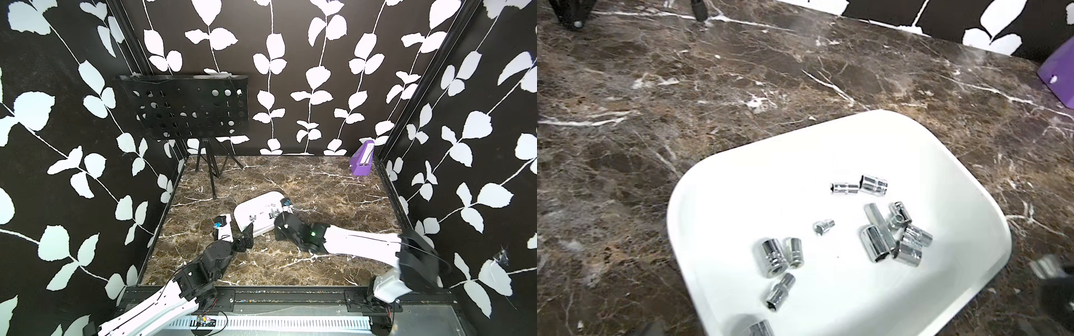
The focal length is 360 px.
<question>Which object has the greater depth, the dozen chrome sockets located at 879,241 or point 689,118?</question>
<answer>Point 689,118.</answer>
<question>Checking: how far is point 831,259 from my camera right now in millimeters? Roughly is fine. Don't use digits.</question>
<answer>Three hundred two millimetres.</answer>
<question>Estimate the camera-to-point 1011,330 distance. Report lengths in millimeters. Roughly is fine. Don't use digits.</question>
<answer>Three hundred five millimetres.</answer>
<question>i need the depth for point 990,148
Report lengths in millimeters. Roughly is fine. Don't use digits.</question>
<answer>Four hundred sixty-eight millimetres.</answer>
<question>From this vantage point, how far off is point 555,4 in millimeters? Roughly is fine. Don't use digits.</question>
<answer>Three hundred seventy millimetres.</answer>
